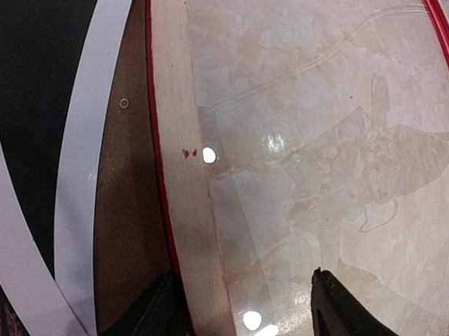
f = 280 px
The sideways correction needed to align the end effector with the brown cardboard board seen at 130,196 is 4 centimeters left.
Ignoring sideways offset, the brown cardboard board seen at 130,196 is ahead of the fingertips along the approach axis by 2 centimeters.
